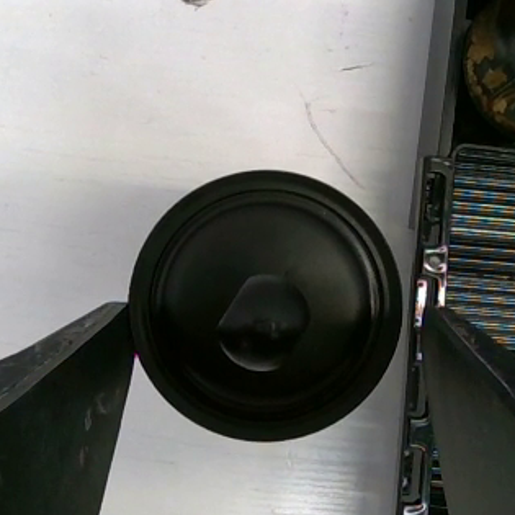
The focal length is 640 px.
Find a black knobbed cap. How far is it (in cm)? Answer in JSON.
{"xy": [265, 304], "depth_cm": 13.0}
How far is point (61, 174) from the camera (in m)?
0.250
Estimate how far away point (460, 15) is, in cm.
20.5
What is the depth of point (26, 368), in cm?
10.3
